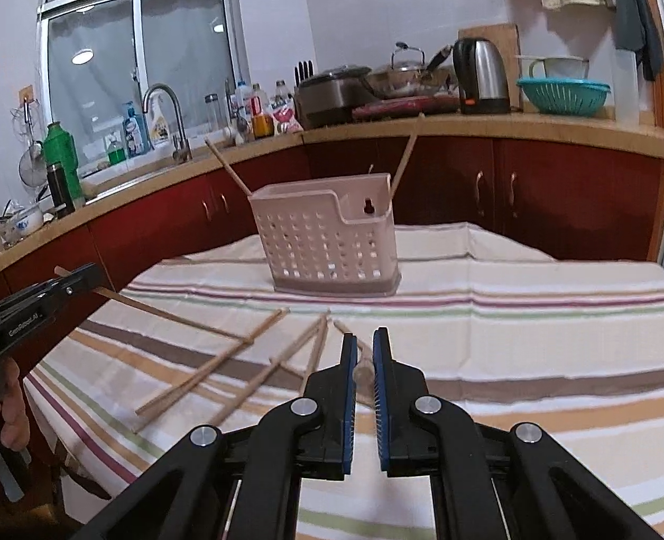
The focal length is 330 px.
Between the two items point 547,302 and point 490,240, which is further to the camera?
point 490,240

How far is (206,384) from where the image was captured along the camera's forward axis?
325mm

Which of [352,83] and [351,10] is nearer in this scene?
[352,83]

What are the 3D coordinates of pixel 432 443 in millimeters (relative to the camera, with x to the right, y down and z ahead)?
(22, 40, 64)

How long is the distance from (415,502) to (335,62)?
6.175 feet

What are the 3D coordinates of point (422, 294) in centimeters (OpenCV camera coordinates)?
(11.4, 3.1, 39.9)

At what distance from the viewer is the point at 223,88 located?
143.1 centimetres

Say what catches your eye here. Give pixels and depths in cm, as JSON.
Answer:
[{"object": "counter", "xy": [590, 131], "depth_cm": 40.8}]

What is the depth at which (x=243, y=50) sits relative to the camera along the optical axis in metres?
1.395

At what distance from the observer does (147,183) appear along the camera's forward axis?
0.807 metres

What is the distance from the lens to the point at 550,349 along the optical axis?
26.1 cm

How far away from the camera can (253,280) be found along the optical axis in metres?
0.527

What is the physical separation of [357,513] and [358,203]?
1.160 ft

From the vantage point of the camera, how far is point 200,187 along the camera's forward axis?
921mm

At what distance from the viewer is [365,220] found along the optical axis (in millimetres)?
370

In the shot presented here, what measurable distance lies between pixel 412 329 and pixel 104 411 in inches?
15.30

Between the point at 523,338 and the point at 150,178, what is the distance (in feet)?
3.146

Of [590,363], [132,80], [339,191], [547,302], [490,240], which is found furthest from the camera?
[132,80]
